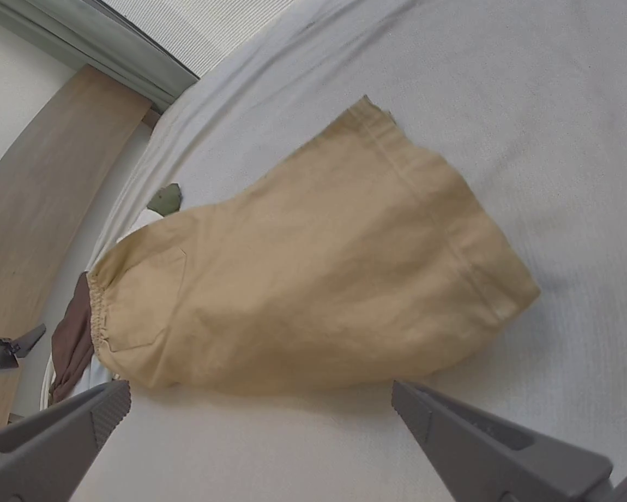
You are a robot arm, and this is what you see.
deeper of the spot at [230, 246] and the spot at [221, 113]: the spot at [221, 113]
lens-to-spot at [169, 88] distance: 107.8 centimeters
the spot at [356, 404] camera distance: 16.1 centimeters
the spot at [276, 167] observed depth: 30.4 centimeters
